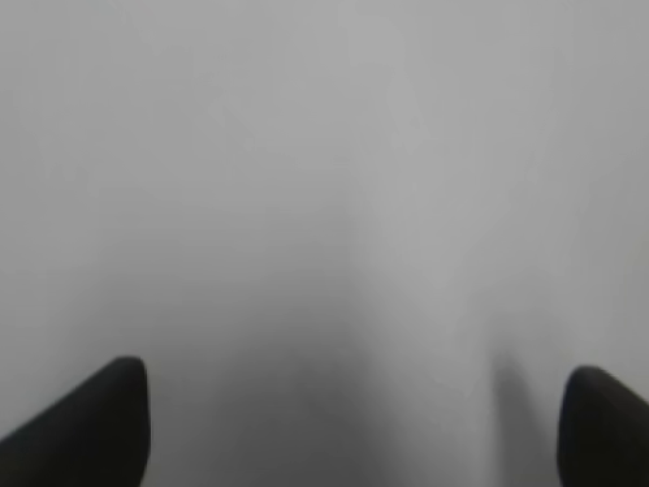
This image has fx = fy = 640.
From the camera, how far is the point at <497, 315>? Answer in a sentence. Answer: From where the picture was taken, the point at <497, 315> is about 18.3 cm away.
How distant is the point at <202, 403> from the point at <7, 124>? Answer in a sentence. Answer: The actual distance between the point at <7, 124> and the point at <202, 403> is close to 12.0 cm.
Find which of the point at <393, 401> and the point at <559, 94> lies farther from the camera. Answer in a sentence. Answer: Of the point at <393, 401> and the point at <559, 94>, the more distant from the viewpoint is the point at <559, 94>.
